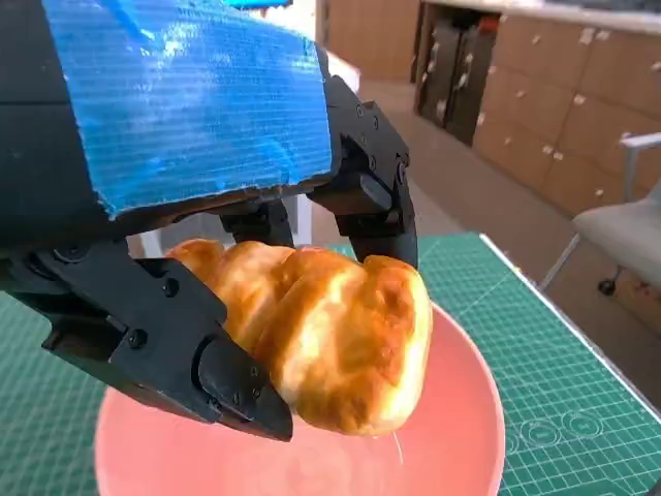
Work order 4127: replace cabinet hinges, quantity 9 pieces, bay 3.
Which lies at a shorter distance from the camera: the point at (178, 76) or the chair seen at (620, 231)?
the point at (178, 76)
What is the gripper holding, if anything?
A golden-brown piece of bread
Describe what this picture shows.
A black robotic hand with blue tape on it holds a golden-brown piece of bread over a pink plate on a green gridded mat, with cabinets and a chair in the background.
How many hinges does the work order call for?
The work order calls for 9 pieces.
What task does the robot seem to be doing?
It seems to be picking up a piece of bread from a pink plate or placing it there.
